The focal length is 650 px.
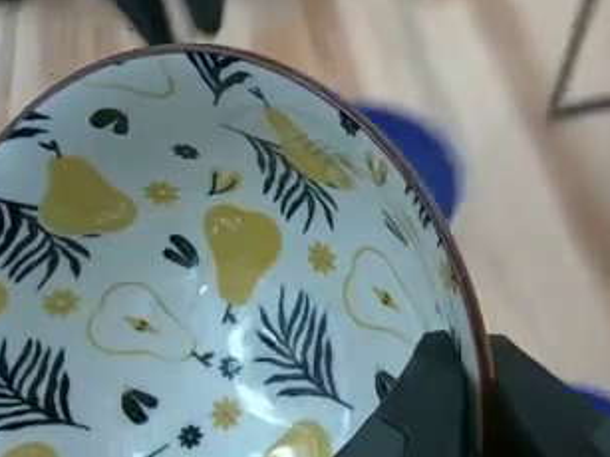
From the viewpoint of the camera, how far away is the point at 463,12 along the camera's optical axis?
48.6cm

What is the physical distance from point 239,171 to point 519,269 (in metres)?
0.265

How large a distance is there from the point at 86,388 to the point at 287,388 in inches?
1.88

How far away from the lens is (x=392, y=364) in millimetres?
129

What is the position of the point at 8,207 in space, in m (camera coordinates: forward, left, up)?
(0.155, 0.064, 0.005)

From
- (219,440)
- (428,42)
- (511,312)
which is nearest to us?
(219,440)

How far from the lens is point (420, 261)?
11.5 centimetres

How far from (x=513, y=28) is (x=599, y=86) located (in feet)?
0.265

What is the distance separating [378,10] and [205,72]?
15.65 inches

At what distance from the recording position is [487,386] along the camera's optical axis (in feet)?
0.276

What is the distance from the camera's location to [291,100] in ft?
0.404

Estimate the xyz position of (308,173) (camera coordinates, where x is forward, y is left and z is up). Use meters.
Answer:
(0.135, -0.001, 0.011)

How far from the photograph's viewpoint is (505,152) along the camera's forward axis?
0.413 m

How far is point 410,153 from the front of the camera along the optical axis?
391mm

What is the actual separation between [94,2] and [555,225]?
39.0cm

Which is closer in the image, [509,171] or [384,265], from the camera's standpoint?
[384,265]

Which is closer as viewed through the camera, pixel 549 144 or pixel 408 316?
pixel 408 316

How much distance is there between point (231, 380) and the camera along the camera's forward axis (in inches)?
6.01

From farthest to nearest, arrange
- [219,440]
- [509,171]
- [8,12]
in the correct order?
[8,12] → [509,171] → [219,440]

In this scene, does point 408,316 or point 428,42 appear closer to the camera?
point 408,316

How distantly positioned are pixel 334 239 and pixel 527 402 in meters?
0.068

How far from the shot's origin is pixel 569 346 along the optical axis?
1.105 feet

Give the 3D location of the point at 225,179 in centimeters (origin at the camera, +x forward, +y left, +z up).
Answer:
(14.7, 1.7, 1.1)
